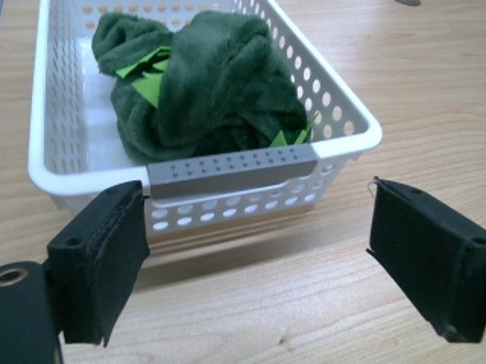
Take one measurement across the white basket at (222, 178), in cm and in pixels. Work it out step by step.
Physical size ≈ 17.3 cm
Edge pixels: (32, 117), (372, 117)
Apparent size = 372 - 32 = 340 px
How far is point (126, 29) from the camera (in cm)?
23.2
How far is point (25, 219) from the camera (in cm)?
20.2
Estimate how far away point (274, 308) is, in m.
0.19
